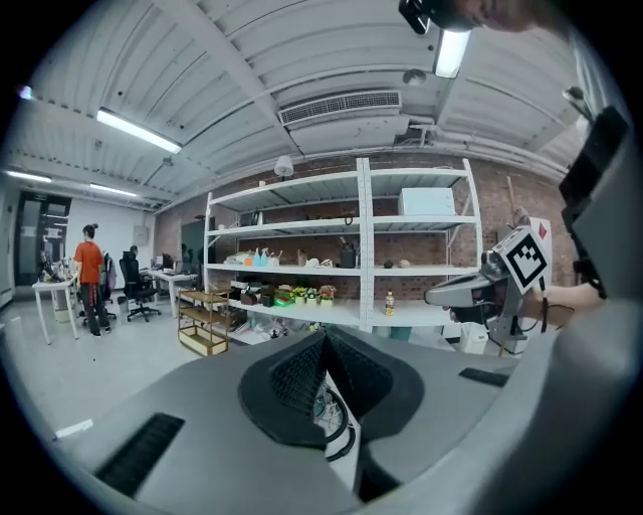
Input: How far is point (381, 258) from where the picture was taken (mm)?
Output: 1767 millimetres
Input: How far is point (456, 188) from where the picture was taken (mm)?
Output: 1513 millimetres
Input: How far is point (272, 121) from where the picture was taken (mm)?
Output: 1326 millimetres
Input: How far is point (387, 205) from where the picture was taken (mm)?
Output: 1723 millimetres
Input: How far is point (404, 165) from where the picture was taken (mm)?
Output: 1688 millimetres
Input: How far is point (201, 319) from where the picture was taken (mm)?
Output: 1278 millimetres
